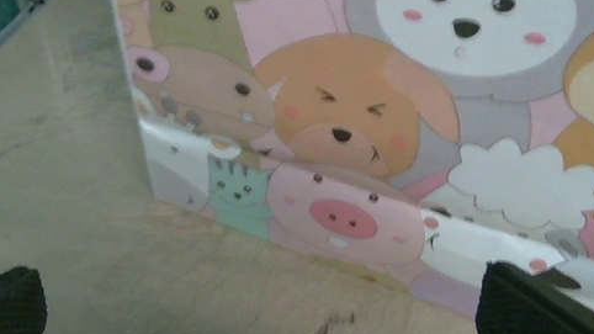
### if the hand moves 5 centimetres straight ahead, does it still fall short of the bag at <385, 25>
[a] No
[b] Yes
[b] Yes

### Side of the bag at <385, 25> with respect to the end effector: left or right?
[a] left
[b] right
[b] right

